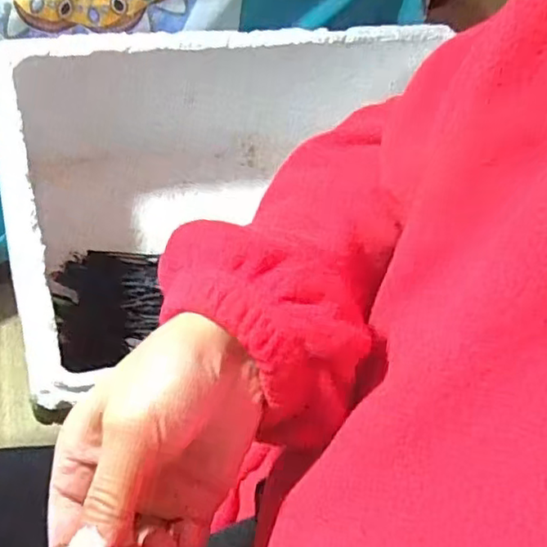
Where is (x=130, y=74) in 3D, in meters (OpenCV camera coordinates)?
(-0.148, -0.205, 0.639)

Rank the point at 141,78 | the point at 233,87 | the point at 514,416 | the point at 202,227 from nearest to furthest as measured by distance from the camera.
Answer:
the point at 514,416 < the point at 202,227 < the point at 141,78 < the point at 233,87

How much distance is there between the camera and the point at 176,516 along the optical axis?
28.2 cm

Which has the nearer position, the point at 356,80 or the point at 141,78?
the point at 141,78

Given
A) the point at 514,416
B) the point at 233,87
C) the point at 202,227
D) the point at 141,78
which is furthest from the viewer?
the point at 233,87

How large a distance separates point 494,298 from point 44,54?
489 mm

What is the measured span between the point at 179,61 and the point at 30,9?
0.17 m

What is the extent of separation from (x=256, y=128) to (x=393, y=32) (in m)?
0.20

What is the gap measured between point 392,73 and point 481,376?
0.60 meters

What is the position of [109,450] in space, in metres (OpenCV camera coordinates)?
(-0.064, 0.069, 0.241)

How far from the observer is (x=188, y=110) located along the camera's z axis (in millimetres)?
734

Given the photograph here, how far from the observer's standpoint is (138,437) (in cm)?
24.2

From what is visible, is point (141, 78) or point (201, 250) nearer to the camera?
point (201, 250)

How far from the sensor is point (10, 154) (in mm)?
542

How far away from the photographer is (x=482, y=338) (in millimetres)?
246

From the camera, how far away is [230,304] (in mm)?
270

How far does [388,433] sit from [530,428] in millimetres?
56

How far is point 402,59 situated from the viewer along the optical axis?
74.6cm

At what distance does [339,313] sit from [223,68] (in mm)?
466

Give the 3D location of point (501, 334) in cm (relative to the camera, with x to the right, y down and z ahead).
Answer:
(8.0, 2.2, 24.0)

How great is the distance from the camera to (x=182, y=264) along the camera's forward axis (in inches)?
11.51

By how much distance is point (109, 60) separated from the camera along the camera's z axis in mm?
604

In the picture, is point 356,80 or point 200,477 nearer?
point 200,477
